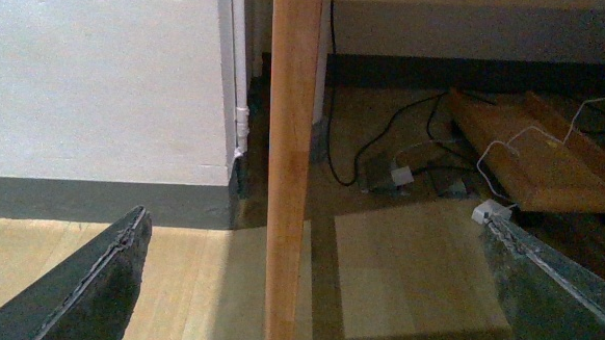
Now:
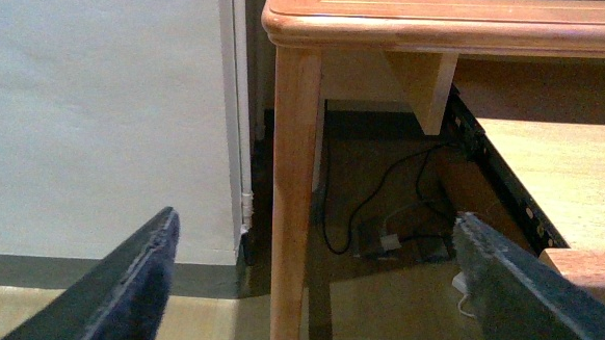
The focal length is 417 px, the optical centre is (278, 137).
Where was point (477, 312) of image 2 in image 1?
on the gripper
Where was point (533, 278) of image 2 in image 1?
on the gripper
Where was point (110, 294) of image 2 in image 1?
on the gripper
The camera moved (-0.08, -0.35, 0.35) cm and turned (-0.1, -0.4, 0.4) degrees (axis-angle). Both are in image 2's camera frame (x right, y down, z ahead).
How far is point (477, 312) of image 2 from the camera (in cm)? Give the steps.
Match in image 1: it moves with the camera, so can't triangulate
Estimated depth ~ 9.1 cm
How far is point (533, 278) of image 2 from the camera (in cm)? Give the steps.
Match in image 1: it moves with the camera, so can't triangulate
Estimated depth ~ 7.5 cm
